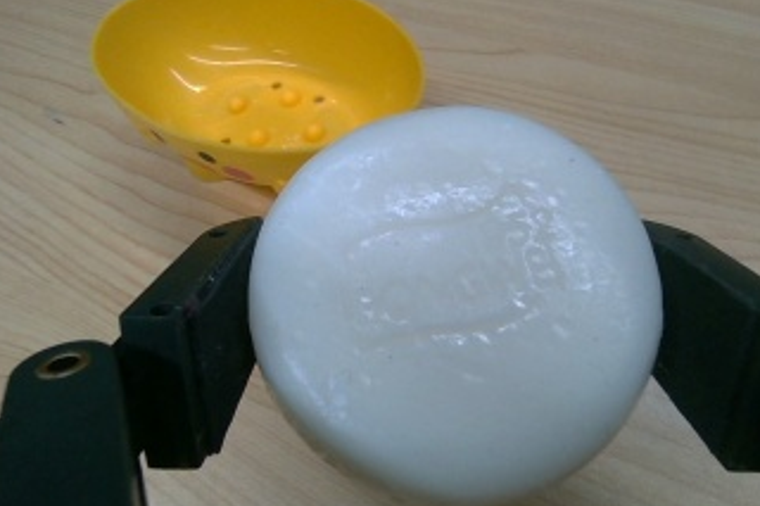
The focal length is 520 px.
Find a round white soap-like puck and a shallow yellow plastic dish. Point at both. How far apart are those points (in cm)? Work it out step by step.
Round white soap-like puck: at (454, 281), depth ≈ 7.3 cm
Shallow yellow plastic dish: at (252, 62), depth ≈ 20.4 cm
Difference across the image ≈ 10.0 cm
Depth difference = 20.4 - 7.3 = 13.1 cm
Distance = sqrt(difference across the image^2 + depth difference^2) = sqrt(10.0^2 + 13.1^2) = 16.5 cm
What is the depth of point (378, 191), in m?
0.078
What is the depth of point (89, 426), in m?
0.055
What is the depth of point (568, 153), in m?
0.081
